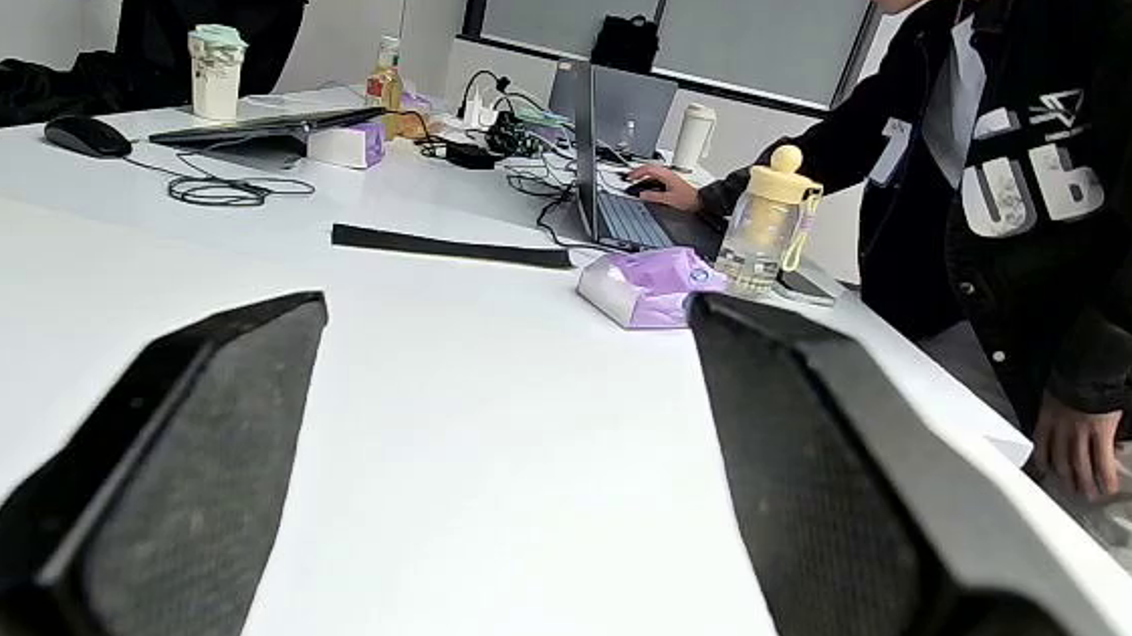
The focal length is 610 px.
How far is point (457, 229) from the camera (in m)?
0.765
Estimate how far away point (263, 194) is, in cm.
71.9
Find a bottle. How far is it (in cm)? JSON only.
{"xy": [773, 215], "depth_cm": 73.7}
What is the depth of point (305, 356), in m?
0.094
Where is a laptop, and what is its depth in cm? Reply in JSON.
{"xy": [620, 221], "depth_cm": 92.5}
